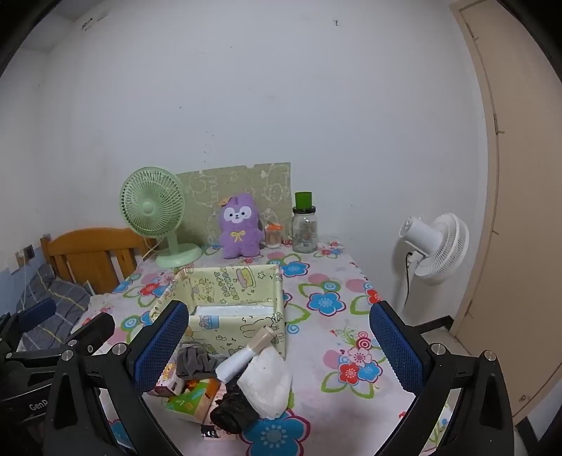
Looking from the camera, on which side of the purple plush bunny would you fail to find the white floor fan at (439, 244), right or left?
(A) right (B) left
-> (B) left
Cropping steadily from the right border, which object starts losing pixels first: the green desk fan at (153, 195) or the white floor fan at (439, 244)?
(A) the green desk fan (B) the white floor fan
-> (B) the white floor fan
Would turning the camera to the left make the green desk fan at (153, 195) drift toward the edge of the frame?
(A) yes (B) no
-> (B) no
